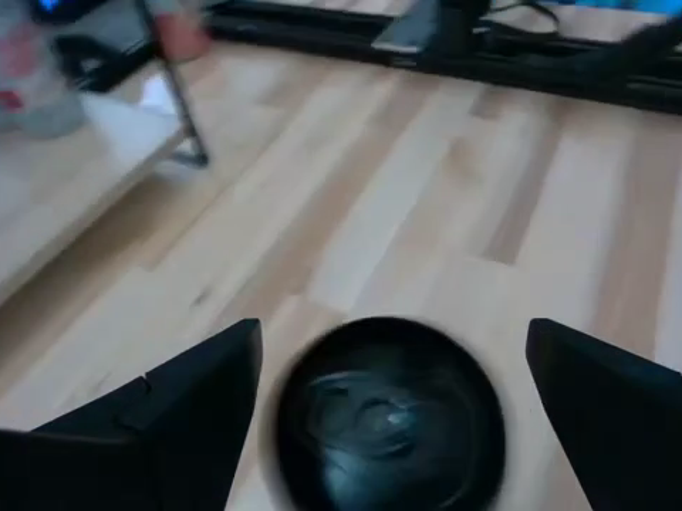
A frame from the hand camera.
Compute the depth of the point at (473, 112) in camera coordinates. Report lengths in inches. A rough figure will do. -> 18 inches.
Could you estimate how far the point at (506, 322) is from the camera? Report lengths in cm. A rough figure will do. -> 30 centimetres.
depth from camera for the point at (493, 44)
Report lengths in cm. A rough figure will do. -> 47 centimetres.
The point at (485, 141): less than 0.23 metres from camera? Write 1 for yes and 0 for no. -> 0
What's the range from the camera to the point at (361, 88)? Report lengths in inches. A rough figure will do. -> 20 inches.
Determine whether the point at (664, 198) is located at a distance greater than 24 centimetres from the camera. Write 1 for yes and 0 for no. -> 1
